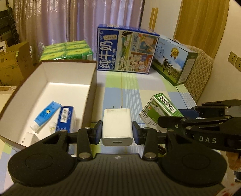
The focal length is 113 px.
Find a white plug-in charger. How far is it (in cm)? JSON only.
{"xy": [117, 125], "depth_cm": 13.9}
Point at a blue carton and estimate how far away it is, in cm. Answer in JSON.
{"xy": [65, 119], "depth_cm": 24.8}
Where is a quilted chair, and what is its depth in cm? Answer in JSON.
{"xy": [199, 75], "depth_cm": 69.6}
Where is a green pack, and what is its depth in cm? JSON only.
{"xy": [66, 50], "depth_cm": 45.9}
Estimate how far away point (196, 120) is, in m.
0.11
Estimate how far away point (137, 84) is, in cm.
49.4
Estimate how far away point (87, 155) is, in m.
0.06
